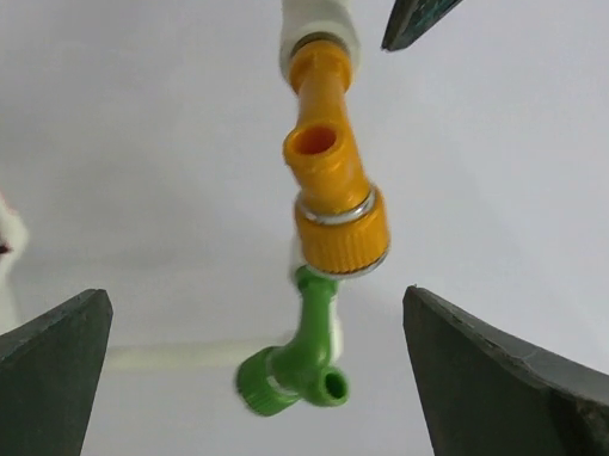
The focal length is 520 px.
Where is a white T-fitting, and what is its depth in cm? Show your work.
Pixel: (331, 23)
Edges: (283, 15), (350, 15)
Size in pixels = 350 - 283 = 67 px
Actual size ~ 3.2 cm
Depth = focal length * actual size / size in pixels = 520 * 3.2 / 67 = 24.8 cm
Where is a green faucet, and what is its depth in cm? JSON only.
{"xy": [289, 374], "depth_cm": 29.7}
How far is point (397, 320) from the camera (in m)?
0.697
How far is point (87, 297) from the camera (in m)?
0.138
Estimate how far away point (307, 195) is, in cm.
19.3
